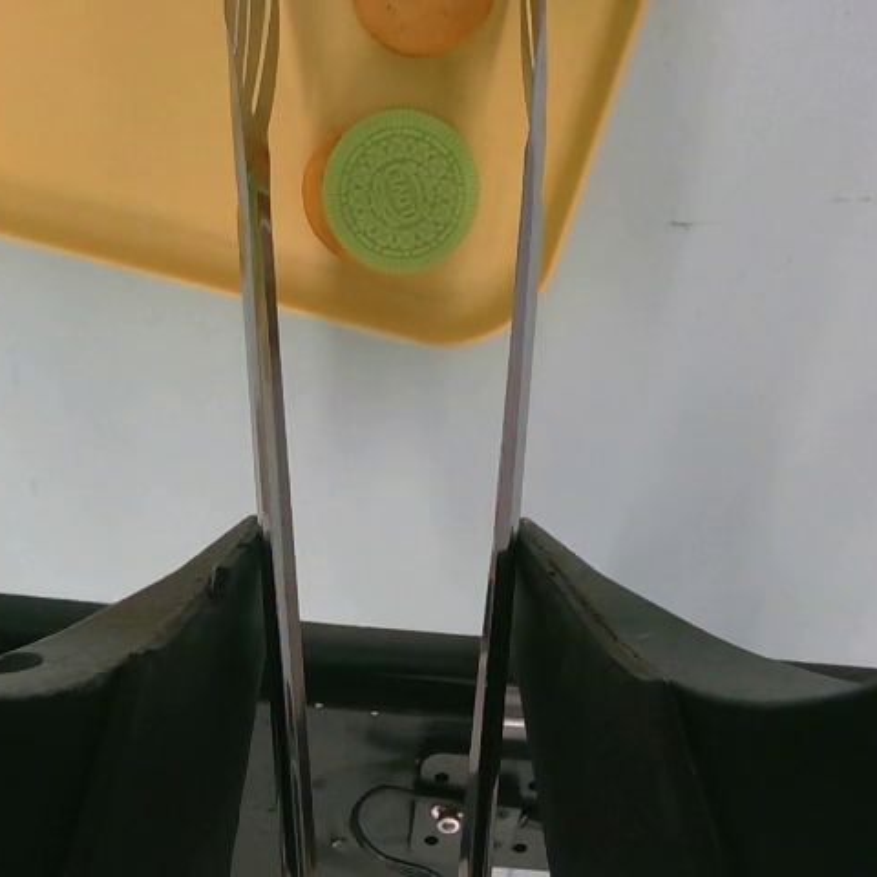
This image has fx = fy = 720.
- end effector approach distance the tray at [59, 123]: 124mm
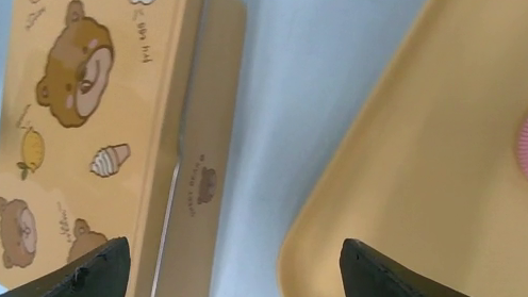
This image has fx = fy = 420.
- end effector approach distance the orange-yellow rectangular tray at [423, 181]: 34mm
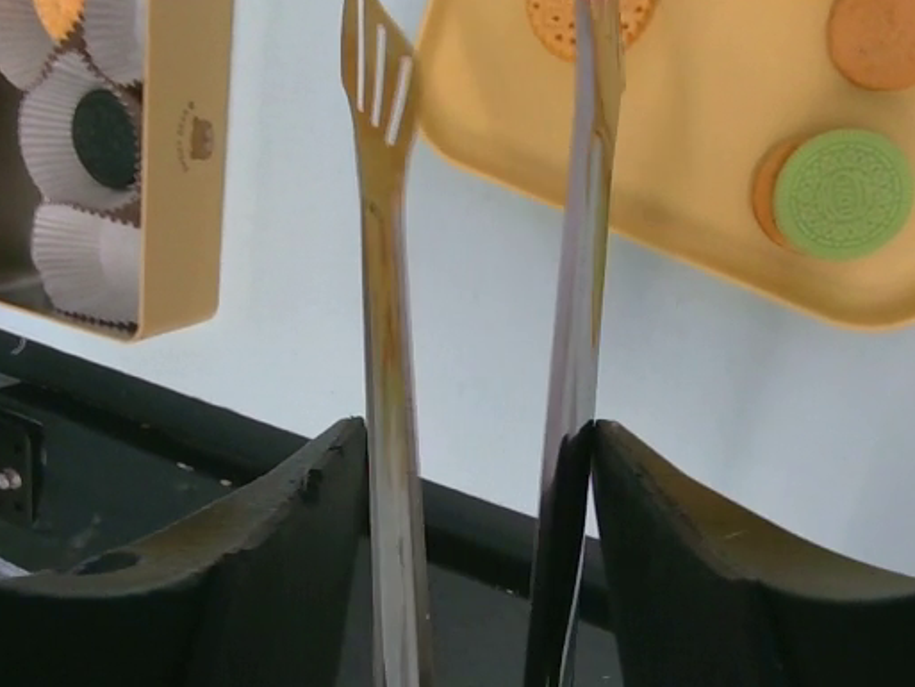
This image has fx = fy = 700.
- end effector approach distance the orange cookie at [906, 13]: 144mm
